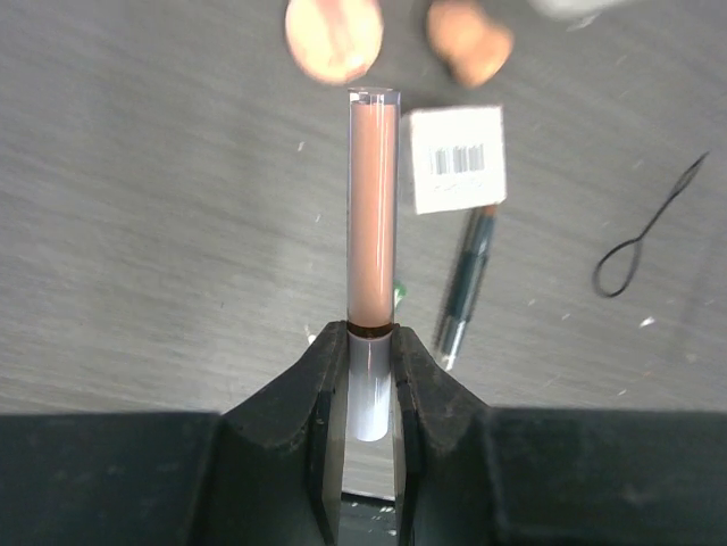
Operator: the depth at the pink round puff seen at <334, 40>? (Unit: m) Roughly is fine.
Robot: 0.29 m
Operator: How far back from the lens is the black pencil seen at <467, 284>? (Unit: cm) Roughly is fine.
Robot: 34 cm
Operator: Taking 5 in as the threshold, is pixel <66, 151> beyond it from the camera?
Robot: Yep
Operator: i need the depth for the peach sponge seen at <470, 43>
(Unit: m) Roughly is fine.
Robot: 0.29 m
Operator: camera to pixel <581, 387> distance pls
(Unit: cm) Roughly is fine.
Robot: 40 cm
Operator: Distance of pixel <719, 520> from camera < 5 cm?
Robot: Yep
